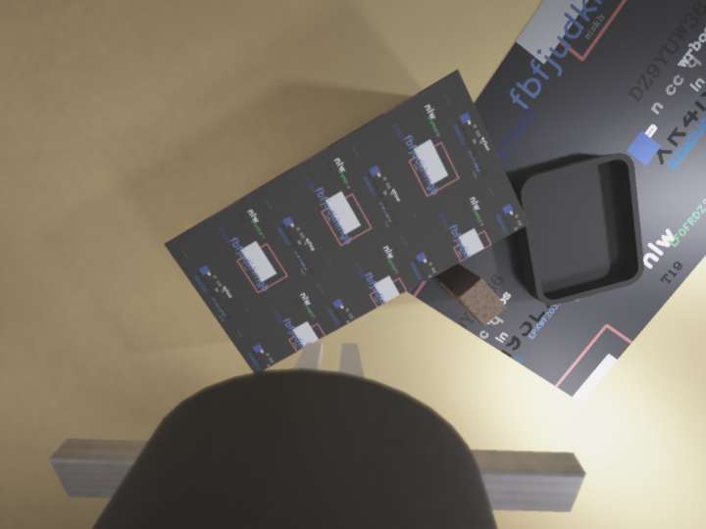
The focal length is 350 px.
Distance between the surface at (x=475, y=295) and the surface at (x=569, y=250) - 13.4 cm
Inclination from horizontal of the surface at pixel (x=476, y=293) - 0°
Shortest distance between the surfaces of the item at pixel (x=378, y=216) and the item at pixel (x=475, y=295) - 2.1 cm
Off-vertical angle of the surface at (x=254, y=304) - 90°
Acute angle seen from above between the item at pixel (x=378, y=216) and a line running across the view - 30°
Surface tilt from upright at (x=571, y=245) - 90°
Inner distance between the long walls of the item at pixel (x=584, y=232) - 9.1 cm
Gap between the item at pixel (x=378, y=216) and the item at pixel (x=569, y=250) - 2.4 cm
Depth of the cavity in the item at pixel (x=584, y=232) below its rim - 1.4 cm
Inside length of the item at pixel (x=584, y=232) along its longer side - 11.2 cm
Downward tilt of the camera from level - 78°
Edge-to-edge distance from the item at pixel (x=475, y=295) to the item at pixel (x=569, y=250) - 5.0 cm
